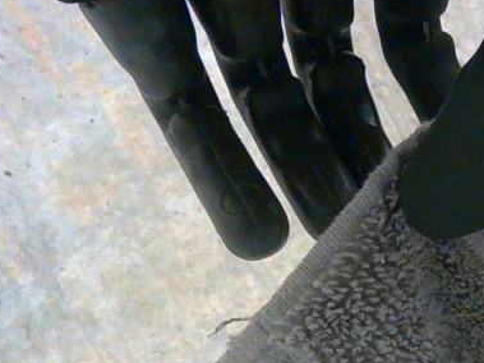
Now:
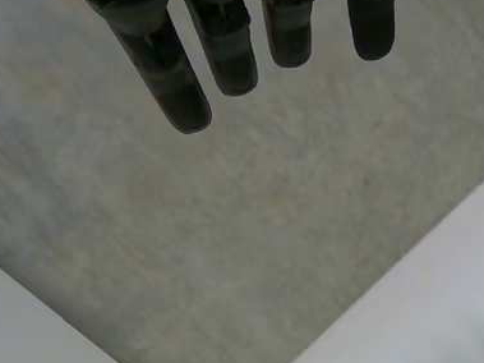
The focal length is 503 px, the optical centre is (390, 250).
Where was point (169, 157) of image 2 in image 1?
[168, 284]
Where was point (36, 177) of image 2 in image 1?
[42, 274]
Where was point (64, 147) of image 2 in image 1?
[78, 254]
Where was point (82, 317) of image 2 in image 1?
out of view
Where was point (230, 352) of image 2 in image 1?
out of view
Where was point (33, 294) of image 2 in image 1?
out of view
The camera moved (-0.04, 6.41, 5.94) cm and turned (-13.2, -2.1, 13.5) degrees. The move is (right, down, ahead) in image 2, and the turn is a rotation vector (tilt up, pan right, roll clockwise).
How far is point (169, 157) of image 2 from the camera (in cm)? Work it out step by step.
Match in image 1: (168, 284)
Lens distortion: small
Without the rotation = (168, 284) rotated by (13.2, 2.1, -13.5) degrees = (190, 217)
Parallax in y = 217 - 157 = 60 px
Pixels from centre = 217 - 250 = -33 px
Depth = (focal length × move down - pixels from centre × move ahead) / parallax = (503 × 6.41 - (-33) × 5.94) / 60 = (3224.23 - (-196.02)) / 60 = 3420.25 / 60 = 57.0 cm
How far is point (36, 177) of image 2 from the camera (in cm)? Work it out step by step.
Match in image 1: (42, 274)
Lens distortion: too large to triangulate
Estimated depth ≈ 53.9 cm
